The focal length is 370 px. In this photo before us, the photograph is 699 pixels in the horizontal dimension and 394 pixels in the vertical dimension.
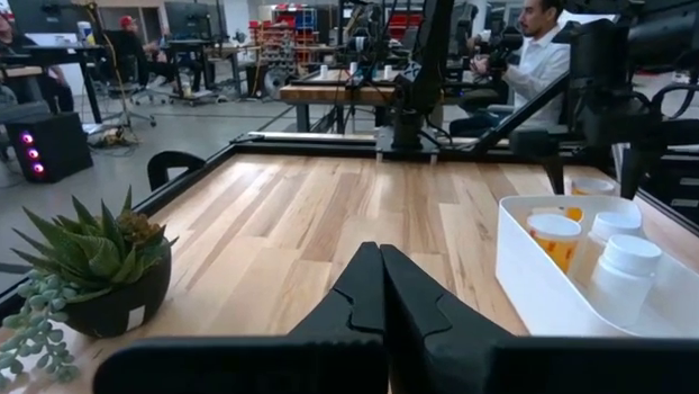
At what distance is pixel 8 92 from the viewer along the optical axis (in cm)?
307.6

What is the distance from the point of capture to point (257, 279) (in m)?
0.39

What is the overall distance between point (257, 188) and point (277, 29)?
456.7 cm

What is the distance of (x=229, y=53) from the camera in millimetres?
4782

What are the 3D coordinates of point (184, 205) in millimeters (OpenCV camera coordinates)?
(-253, 13, 557)

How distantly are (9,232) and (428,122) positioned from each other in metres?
2.64

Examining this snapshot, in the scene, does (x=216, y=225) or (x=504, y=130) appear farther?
(x=504, y=130)

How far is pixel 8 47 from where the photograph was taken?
307.8cm

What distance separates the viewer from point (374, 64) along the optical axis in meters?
1.80

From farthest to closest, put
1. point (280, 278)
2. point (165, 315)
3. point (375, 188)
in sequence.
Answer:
1. point (375, 188)
2. point (280, 278)
3. point (165, 315)

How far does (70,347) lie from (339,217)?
1.062 ft

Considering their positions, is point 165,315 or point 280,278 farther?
point 280,278

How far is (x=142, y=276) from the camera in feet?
0.96

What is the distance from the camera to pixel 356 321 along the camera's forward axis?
0.06 m

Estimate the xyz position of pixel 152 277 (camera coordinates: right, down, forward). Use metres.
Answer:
(-0.166, 0.068, 0.304)

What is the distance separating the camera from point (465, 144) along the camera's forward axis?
2.512ft

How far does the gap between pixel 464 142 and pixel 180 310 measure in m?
0.64

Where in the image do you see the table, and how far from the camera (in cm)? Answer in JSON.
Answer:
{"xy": [437, 212], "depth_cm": 53.4}
